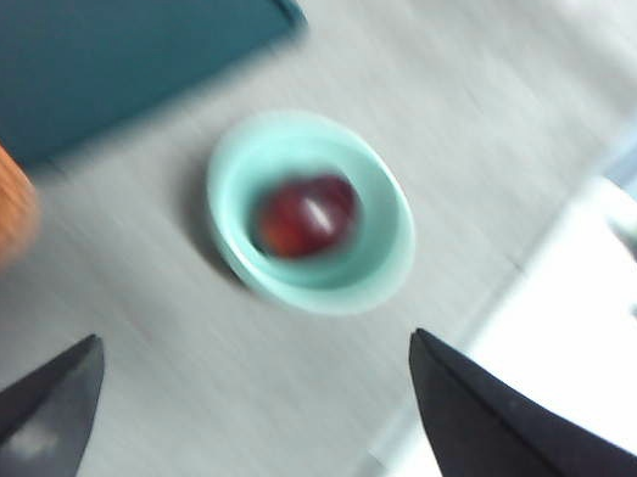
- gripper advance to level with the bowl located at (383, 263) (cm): 18.7
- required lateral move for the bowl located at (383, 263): right
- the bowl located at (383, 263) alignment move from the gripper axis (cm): right 7.1, then down 6.8
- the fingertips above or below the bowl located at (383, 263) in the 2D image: below
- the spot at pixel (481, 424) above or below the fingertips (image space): below
